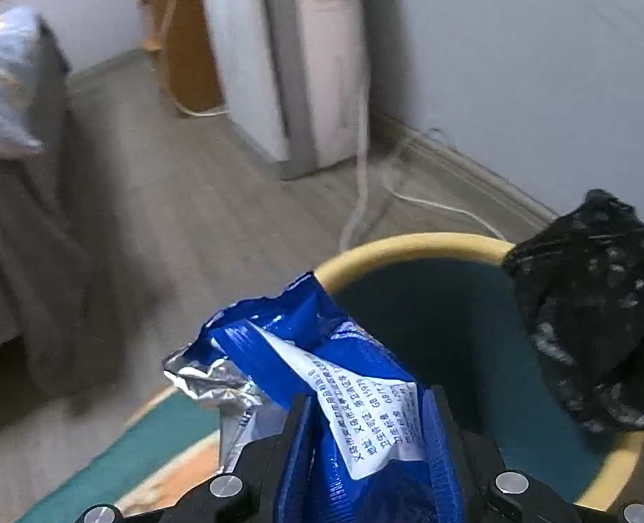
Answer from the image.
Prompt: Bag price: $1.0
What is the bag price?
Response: $1.0

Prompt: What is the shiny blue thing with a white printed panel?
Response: It is a crumpled plastic packet or wrapper.

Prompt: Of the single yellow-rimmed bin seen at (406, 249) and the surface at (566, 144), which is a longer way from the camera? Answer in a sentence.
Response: The more distant is the surface at (566, 144).

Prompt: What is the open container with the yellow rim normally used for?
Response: It is normally used for holding rubbish.

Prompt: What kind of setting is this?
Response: Indoors, in a room

